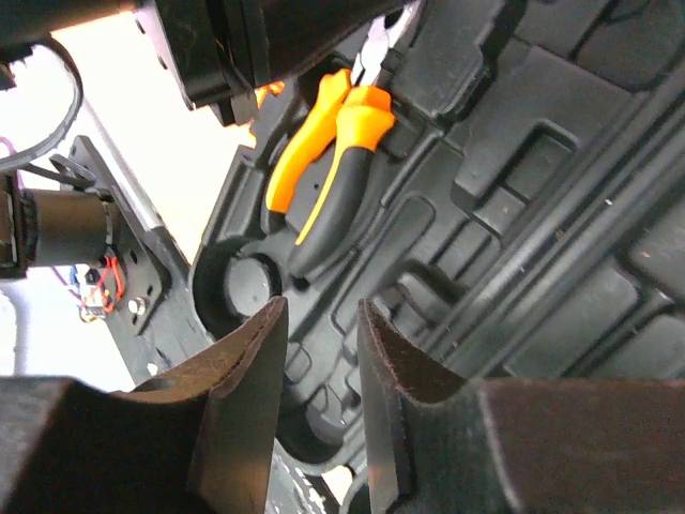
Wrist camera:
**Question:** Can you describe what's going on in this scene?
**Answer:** A robot's dark gripper jaws are in the foreground, over a black molded tray with shaped recesses. A pair of pliers with orange and black handles lies in the tray, and most of the other recesses in view are empty. Dark mechanical parts and some colored wires are visible on the left.

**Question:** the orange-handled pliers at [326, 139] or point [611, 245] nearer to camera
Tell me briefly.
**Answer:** The nearer one is point [611, 245].

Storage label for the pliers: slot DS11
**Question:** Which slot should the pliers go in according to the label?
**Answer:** The pliers should go in slot DS11.

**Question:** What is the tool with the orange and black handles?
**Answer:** It is a pair of pliers.

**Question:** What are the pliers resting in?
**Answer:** A black molded plastic tray.

